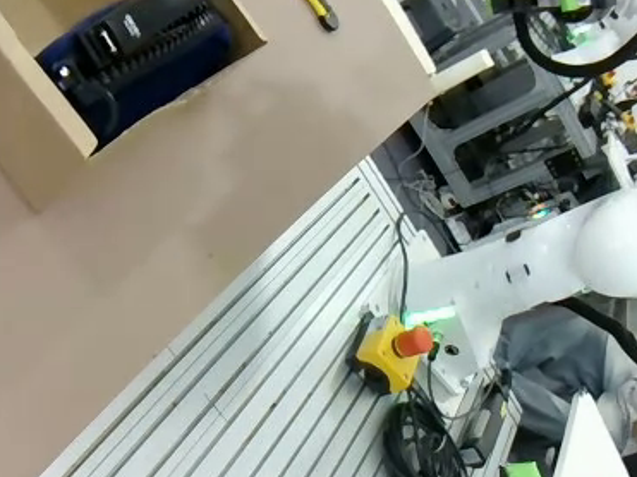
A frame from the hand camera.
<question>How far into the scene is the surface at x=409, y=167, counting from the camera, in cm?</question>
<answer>252.8 cm</answer>
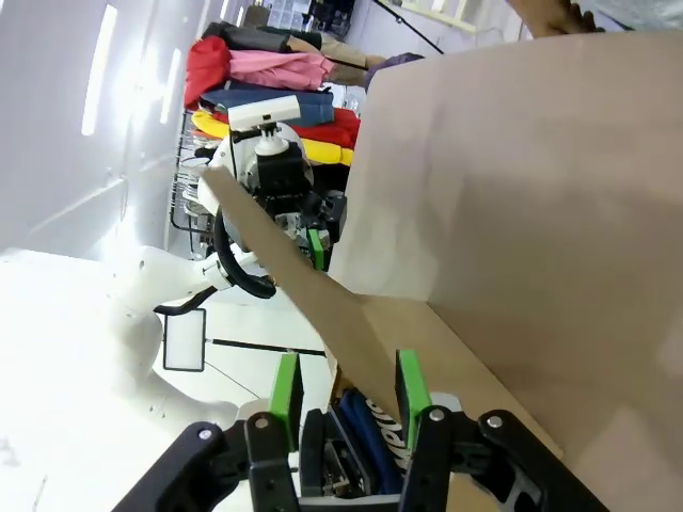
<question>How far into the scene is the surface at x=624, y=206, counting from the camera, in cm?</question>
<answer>17.5 cm</answer>
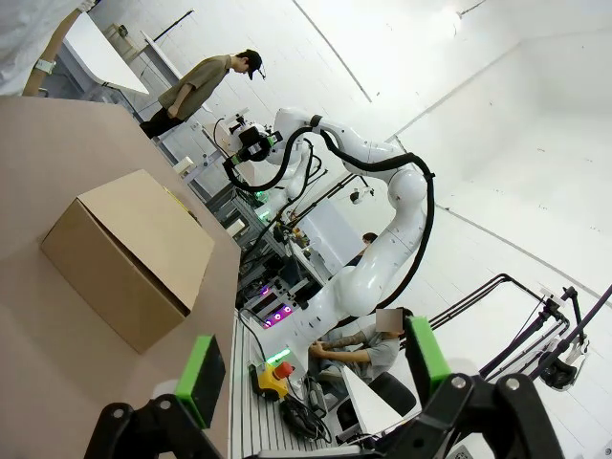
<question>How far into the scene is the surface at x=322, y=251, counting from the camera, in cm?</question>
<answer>278.6 cm</answer>
